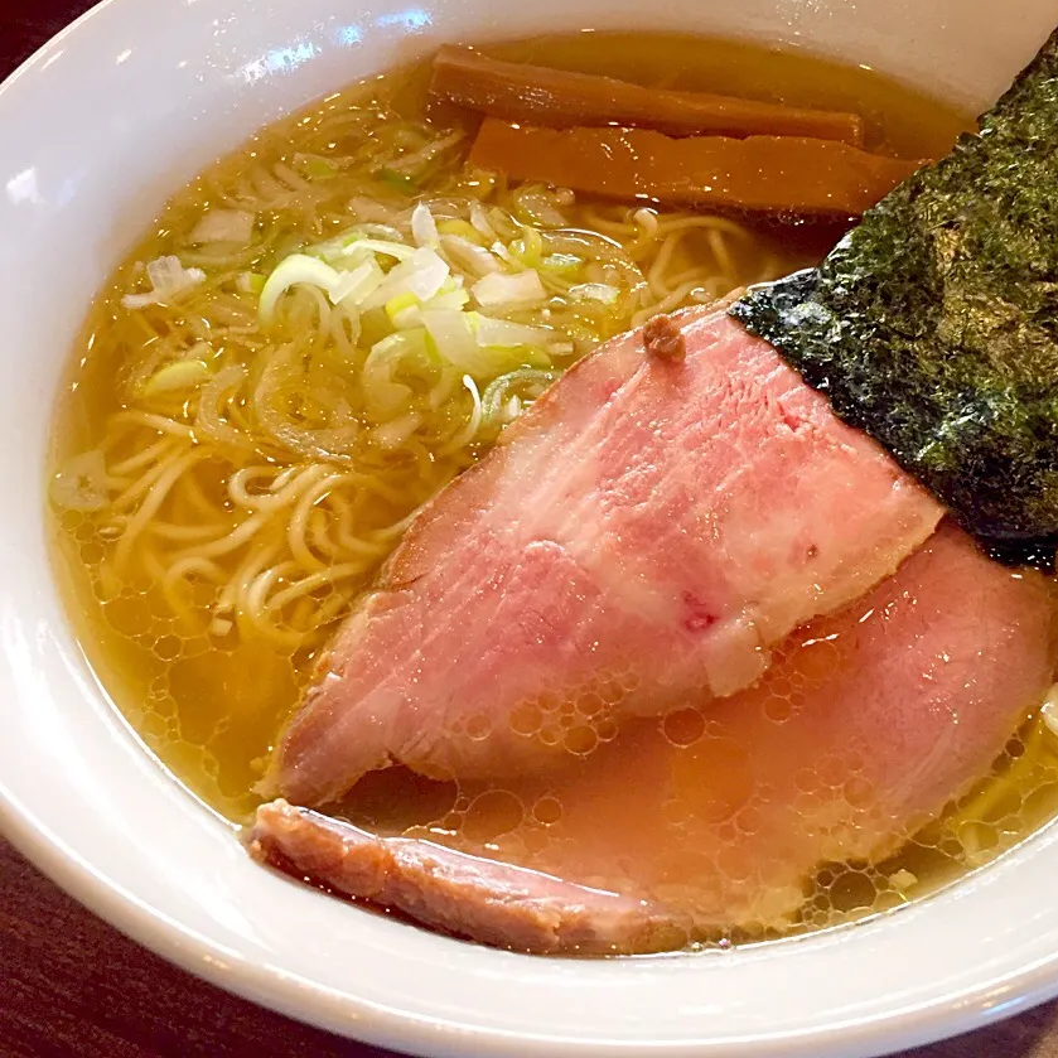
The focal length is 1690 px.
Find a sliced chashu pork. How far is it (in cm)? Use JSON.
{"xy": [733, 777], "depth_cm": 22.6}
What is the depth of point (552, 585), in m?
0.23
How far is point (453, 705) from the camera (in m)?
0.23
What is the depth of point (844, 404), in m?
0.24
